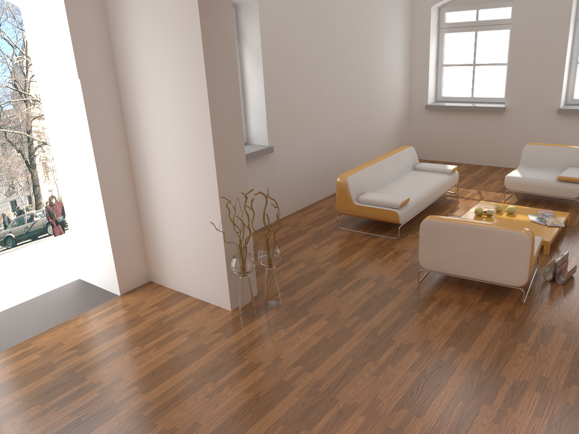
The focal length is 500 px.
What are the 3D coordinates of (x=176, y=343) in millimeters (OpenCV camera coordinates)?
(-887, 994, 3925)

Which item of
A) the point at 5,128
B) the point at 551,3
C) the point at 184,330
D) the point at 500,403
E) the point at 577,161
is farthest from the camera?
the point at 551,3

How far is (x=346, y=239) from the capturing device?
18.9 feet

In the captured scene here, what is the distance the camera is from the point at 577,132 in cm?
758

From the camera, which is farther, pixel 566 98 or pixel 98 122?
pixel 566 98

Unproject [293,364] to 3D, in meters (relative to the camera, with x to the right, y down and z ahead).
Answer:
(0.03, 1.06, 3.59)

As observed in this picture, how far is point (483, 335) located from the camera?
12.4 ft

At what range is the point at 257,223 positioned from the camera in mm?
6210

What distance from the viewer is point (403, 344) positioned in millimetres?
3745

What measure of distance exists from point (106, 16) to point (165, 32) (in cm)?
75

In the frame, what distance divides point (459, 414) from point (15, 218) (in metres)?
5.33

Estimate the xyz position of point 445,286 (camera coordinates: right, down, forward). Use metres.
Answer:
(1.42, 0.63, 4.56)

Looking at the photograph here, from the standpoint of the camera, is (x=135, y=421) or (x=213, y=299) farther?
(x=213, y=299)

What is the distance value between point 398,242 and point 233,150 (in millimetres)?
2402

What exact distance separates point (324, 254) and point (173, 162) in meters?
1.98

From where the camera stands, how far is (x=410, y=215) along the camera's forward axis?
580 centimetres

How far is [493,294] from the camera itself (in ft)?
14.3

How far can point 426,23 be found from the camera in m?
8.47

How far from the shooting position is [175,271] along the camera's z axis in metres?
4.71

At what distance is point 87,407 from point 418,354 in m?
2.29

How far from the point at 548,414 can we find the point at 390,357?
3.38 ft

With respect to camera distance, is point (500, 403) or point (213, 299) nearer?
point (500, 403)

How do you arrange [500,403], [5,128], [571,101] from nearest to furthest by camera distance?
[500,403] → [5,128] → [571,101]
